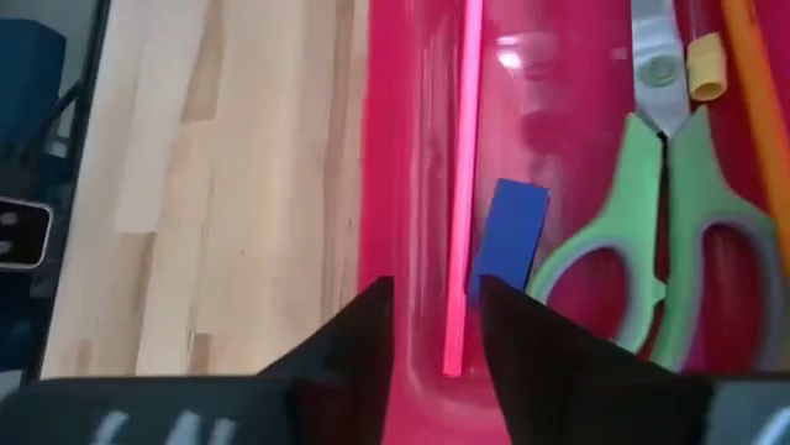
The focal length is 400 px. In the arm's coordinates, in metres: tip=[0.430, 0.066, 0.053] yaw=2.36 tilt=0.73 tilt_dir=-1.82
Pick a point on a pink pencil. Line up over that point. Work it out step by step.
Pink pencil: pixel (453, 320)
Spot straight below the gripper: (485, 301)
Offset right in the picture ~ -0.011 m
Offset up in the picture ~ -0.008 m
Picture right, in the arm's axes = (cos(yaw), sin(yaw)) = (cos(2.36), sin(2.36)) = (-0.710, 0.704)
Picture up, in the arm's axes = (-sin(yaw), cos(yaw)) = (-0.704, -0.710)
Move = offset right * picture right + offset up * picture up = -0.011 * (-0.710, 0.704) + (-0.008) * (-0.704, -0.710) = (0.013, -0.002) m
Target = tip + move = (0.430, 0.066) + (0.013, -0.002) = (0.443, 0.064) m
Length of the move = sqrt(0.013**2 + (-0.002)**2) = 0.013 m
Lined up before moving (within 0.02 m)? 0.013 < 0.02, so yes
